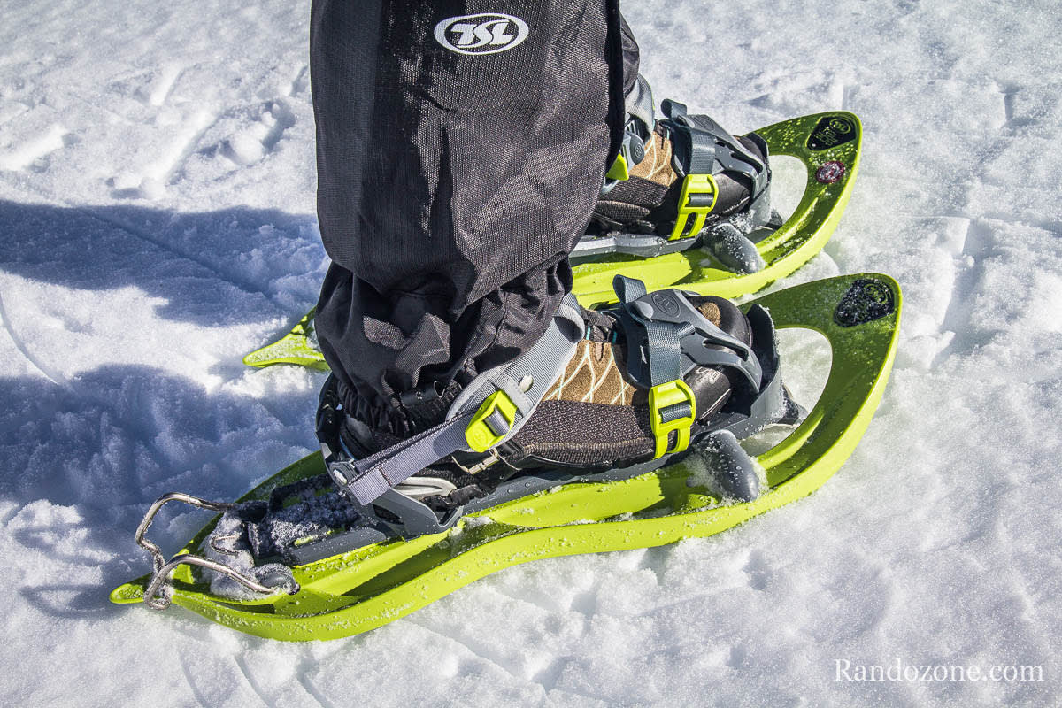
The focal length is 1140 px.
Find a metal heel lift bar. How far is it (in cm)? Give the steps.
Pixel: (165, 568)
Opposite edges: (137, 532), (292, 594)
Apparent size = sqrt((292 - 137)^2 + (594 - 532)^2) = 167 px
Real size: about 11.4 cm
Depth = focal length * real size / apparent size = 1140 * 11.4 / 167 = 77.8 cm
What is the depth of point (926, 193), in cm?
108.8
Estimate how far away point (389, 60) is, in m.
0.599
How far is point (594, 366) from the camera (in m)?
0.788
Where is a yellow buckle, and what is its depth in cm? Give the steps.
Pixel: (676, 425)
Opposite edges: (665, 453), (673, 381)
Apparent size = sqrt((673 - 665)^2 + (453 - 381)^2) = 72 px
Real size: about 5.0 cm
Depth = focal length * real size / apparent size = 1140 * 5.0 / 72 = 79.2 cm
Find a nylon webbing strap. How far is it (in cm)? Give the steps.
Pixel: (464, 411)
Opposite edges: (351, 494), (581, 333)
Apparent size = sqrt((581 - 351)^2 + (494 - 333)^2) = 281 px
Real size: about 18.1 cm
Depth = focal length * real size / apparent size = 1140 * 18.1 / 281 = 73.4 cm
